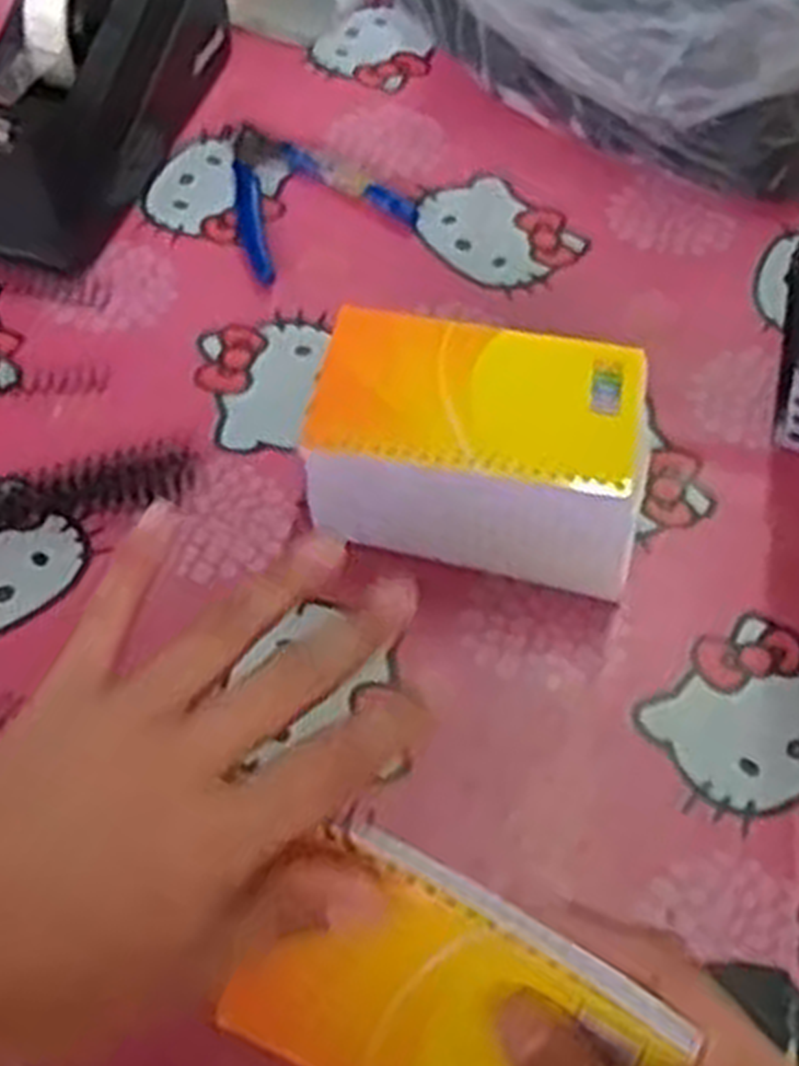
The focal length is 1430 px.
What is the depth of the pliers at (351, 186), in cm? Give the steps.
Edges: (232, 206), (418, 206)
True size parallel to the image plane ≈ 9.6 cm
Size in pixels = 418 - 232 = 186 px
Distance from the camera = focal length × true size / size in pixels = 1430 × 9.6 / 186 = 73.8 cm
